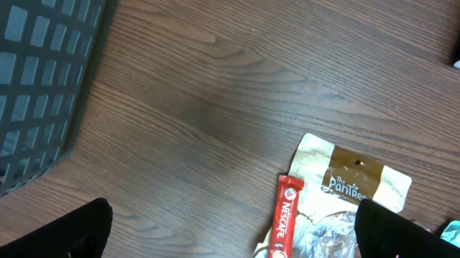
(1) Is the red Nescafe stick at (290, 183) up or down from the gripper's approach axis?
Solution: In gripper coordinates, pointing straight at the red Nescafe stick at (290, 183) requires the gripper to move down.
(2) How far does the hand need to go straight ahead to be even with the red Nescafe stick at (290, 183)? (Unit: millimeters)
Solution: In the gripper's forward direction, the gap from the tips to the red Nescafe stick at (290, 183) measures 175 mm.
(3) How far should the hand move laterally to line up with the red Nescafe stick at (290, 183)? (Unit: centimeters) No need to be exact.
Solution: The left/right displacement of the red Nescafe stick at (290, 183) relative to the tool tip is 8 cm right.
